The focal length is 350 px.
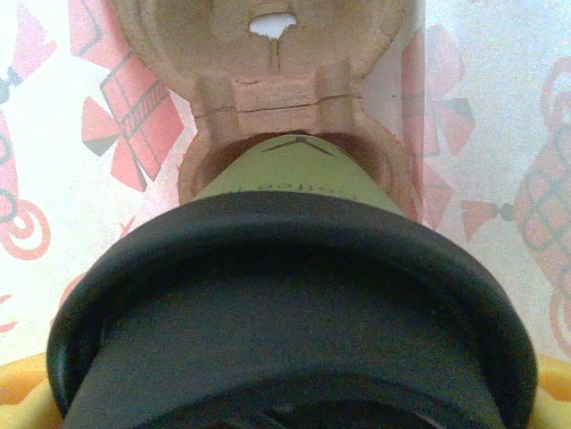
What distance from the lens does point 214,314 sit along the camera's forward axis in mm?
54

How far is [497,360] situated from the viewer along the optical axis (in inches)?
2.63

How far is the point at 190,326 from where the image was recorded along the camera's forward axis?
5.4 centimetres

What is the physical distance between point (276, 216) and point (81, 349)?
4.9 centimetres

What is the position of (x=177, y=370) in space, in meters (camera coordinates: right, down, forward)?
(-0.015, 0.021, 0.049)

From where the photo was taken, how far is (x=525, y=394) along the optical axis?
0.066 m

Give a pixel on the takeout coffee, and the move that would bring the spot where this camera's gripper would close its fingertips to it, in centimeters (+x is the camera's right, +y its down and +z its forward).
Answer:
(294, 178), offset (0.2, -4.5, -0.5)

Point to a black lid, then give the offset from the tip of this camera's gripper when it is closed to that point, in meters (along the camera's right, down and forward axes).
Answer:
(294, 295), offset (0.001, -0.023, -0.038)

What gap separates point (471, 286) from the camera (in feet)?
0.198

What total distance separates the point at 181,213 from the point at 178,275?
11 millimetres

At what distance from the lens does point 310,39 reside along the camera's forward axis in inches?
6.30

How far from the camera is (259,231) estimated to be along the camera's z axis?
5.8 cm

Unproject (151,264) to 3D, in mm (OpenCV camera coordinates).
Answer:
(-24, 8, 62)

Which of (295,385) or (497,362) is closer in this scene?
(295,385)

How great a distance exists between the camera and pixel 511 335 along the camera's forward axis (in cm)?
6.2

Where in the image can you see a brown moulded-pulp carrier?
(268, 79)

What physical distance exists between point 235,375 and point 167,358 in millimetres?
12
